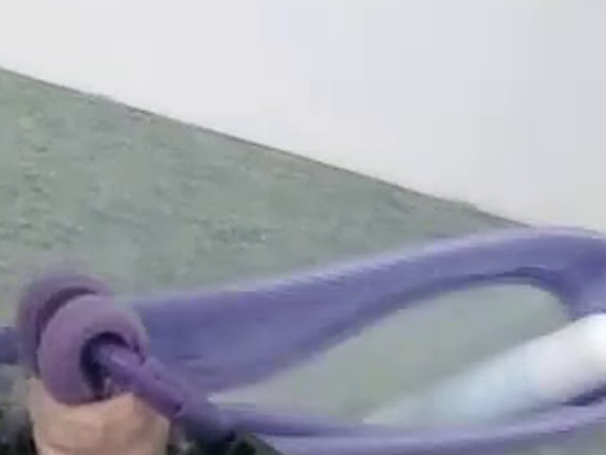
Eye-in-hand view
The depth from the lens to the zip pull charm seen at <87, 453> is 11.5 cm.
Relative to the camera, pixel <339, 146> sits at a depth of 55.7 cm.
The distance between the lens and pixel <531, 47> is 50.8 cm.
